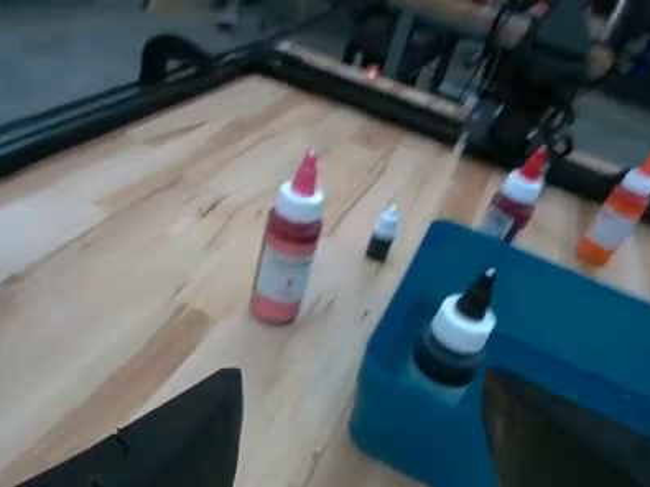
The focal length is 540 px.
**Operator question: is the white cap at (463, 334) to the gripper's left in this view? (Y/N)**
N

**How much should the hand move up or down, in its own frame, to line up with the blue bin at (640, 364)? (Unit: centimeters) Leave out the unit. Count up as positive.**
-12.3

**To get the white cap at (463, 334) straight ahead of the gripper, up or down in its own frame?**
down

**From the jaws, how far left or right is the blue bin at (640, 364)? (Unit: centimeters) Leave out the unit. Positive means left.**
-22.9

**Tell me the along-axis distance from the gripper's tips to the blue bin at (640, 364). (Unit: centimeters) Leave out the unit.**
25.8

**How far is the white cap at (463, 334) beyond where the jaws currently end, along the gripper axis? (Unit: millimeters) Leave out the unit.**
136

